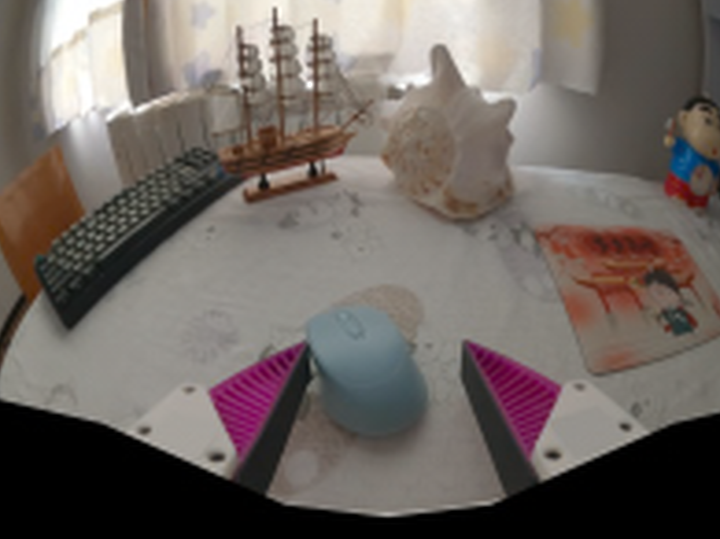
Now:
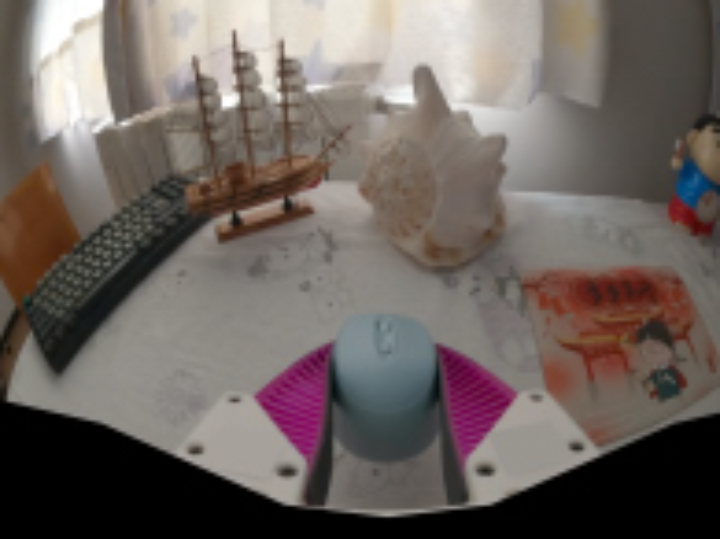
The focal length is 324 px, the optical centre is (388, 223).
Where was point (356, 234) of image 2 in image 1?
[379, 194]
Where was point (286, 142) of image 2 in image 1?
[315, 111]
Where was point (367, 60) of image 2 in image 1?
[380, 52]
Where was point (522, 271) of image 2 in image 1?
[533, 224]
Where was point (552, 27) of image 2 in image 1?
[549, 22]
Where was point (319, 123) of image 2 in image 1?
[345, 96]
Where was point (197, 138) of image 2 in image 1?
[235, 101]
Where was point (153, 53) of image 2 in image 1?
[173, 41]
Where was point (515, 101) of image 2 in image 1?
[517, 86]
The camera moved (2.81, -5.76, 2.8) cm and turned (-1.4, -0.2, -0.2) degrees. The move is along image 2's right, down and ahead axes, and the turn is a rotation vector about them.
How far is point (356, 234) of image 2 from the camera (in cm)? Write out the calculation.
Match in image 1: (379, 194)
Lens distortion: small
Corrected for the turn = (379, 194) rotated by (1.4, 0.2, 0.2) degrees = (380, 186)
Disparity in y = 186 - 234 = -48 px
Pixels from centre = 186 - 223 = -37 px
Depth = (focal length * move down - pixels from centre * move ahead) / disparity = (324 * (-5.76) - (-37) * 2.8) / (-48) = (-1866.24 - (-103.6)) / (-48) = -1762.64 / (-48) = 36.7 cm
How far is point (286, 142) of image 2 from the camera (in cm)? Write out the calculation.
Match in image 1: (315, 111)
Lens distortion: too large to triangulate
Estimated depth ≈ 35.1 cm
